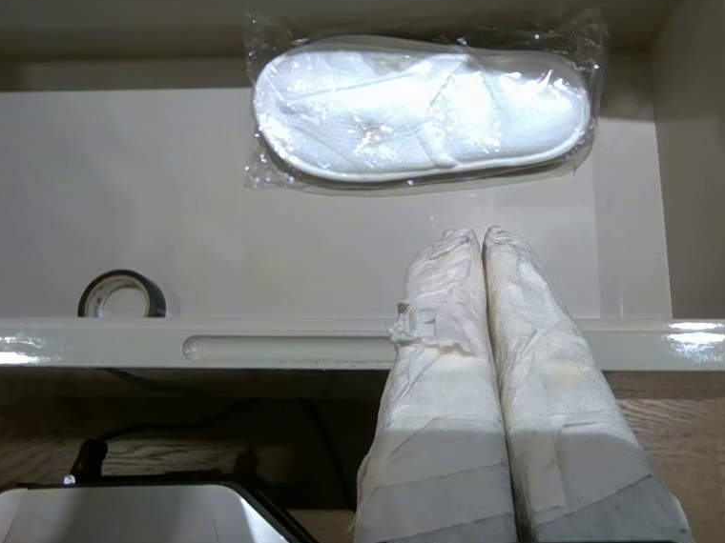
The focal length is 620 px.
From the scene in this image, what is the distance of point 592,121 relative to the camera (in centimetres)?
50.2

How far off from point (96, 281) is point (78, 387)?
0.494m

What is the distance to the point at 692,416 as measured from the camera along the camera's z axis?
0.796m

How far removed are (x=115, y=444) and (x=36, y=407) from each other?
14.6 centimetres

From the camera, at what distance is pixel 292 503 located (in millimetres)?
843

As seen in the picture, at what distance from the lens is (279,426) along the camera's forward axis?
34.22 inches

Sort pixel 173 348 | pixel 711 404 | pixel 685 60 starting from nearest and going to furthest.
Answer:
pixel 173 348 < pixel 685 60 < pixel 711 404

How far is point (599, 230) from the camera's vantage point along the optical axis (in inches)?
19.41

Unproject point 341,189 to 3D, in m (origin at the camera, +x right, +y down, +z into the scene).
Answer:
(-0.015, -0.069, 0.528)

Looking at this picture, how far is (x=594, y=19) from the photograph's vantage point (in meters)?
0.473

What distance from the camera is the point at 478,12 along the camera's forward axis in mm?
489

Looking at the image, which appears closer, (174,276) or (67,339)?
(67,339)

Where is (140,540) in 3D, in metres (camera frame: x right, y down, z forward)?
(-0.207, 0.256, 0.607)

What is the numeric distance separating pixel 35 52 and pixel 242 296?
0.979ft

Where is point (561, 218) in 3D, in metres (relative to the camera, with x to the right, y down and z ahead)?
(0.166, -0.044, 0.499)

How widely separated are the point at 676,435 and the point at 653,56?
0.525 metres

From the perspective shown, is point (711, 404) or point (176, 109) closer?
point (176, 109)

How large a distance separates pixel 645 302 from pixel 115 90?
1.613 feet

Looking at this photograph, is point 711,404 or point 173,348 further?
point 711,404

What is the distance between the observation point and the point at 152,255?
534 mm

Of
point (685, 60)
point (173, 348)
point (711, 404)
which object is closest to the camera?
point (173, 348)

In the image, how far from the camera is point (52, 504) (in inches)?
24.75

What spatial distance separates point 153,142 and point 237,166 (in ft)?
0.258
